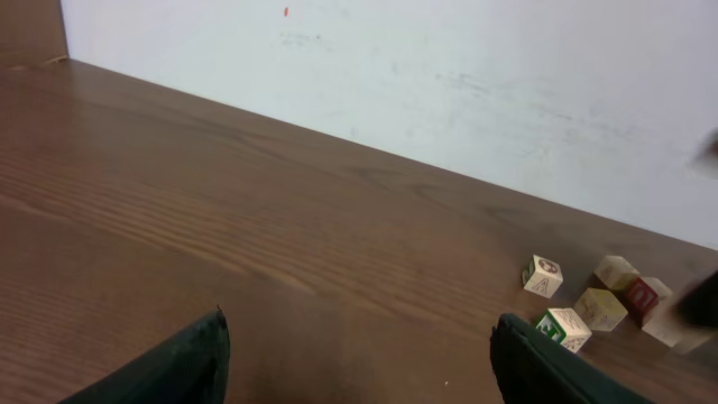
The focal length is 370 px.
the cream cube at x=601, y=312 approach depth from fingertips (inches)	8
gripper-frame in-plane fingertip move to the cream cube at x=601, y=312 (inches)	right 9 / down 7
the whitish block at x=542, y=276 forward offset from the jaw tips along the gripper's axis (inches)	9
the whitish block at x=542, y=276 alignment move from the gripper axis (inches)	right 7 / down 7
